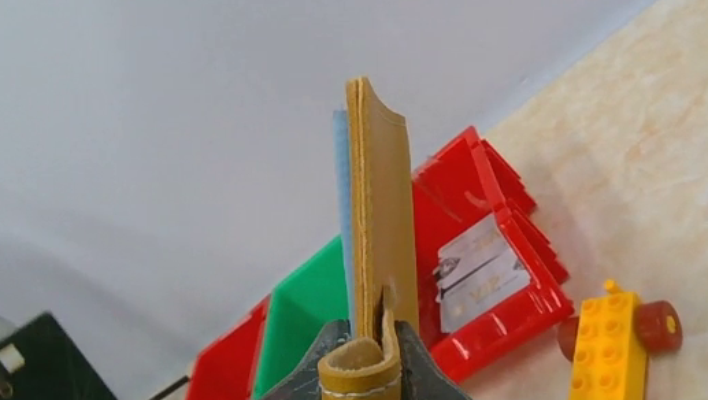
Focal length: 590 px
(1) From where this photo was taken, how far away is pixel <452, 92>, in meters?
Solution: Around 0.632m
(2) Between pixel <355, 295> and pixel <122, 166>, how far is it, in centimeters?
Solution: Around 66.0cm
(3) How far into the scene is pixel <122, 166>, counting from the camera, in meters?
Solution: Around 0.709m
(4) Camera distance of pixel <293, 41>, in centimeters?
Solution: Around 61.2cm
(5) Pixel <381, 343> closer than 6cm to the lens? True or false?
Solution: False
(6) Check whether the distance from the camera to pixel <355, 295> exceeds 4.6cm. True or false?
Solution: True
